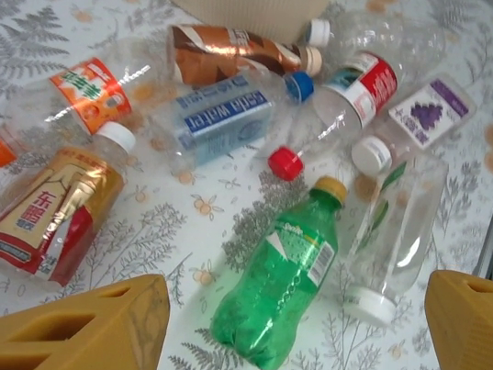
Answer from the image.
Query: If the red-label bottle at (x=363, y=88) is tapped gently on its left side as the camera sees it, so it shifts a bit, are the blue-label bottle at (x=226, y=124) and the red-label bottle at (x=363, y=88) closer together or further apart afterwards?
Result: Further apart.
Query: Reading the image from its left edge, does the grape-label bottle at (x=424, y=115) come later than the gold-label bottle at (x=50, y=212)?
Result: Yes.
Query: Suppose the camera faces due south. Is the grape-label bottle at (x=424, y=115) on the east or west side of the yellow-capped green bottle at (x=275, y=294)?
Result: West.
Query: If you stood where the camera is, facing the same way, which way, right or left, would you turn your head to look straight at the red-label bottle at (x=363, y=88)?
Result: Right.
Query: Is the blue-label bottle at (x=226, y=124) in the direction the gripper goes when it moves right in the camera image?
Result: No.
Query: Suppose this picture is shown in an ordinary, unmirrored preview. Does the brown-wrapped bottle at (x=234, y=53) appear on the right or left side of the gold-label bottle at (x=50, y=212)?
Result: Right.
